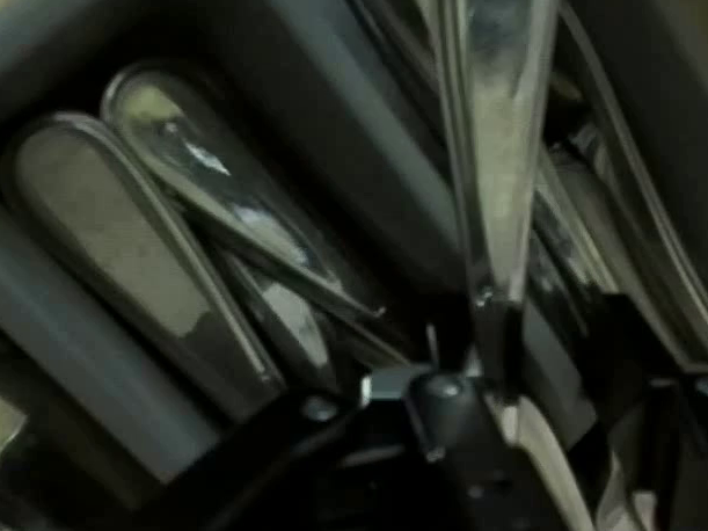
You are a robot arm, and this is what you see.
camera-to-surface at (362, 459) distance:
11.8 cm.
the surface at (35, 8) depth:
12.1 cm.
closest to lens, the surface at (537, 298) or the surface at (63, 342):
The surface at (63, 342).
the surface at (87, 529) z-depth:
14.2 cm.
